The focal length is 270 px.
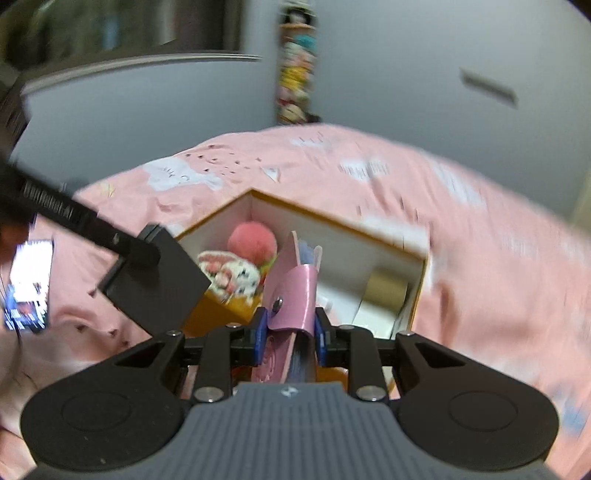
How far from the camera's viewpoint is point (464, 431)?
0.04 m

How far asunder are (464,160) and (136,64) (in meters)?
2.14

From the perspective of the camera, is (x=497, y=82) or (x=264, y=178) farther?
(x=497, y=82)

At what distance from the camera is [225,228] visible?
0.41m

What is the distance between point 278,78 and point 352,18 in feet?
2.62

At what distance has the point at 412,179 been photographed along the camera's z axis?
760mm

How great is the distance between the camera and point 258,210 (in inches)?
17.66

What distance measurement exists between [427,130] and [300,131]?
43.14 inches

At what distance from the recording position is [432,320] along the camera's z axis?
15.09 inches

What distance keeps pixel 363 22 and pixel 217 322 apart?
223.3 cm

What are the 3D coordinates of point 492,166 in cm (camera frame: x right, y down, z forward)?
(138.9, -57.7, 148.7)

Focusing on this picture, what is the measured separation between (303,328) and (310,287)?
0.075 feet

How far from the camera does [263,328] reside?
0.11 metres

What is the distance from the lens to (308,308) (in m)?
0.12

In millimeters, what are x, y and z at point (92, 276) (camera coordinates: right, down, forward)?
(-253, 33, 279)

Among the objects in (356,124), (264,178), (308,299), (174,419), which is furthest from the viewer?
(356,124)

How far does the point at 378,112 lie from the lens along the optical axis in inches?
71.48

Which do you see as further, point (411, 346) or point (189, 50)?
point (189, 50)

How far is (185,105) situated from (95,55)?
26.79 inches

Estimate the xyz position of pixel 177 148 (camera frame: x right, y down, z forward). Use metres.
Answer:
(-0.717, -0.628, 1.523)

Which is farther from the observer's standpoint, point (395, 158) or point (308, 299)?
point (395, 158)

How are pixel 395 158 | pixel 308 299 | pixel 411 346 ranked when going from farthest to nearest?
pixel 395 158 → pixel 308 299 → pixel 411 346

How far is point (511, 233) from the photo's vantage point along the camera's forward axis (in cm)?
65.5
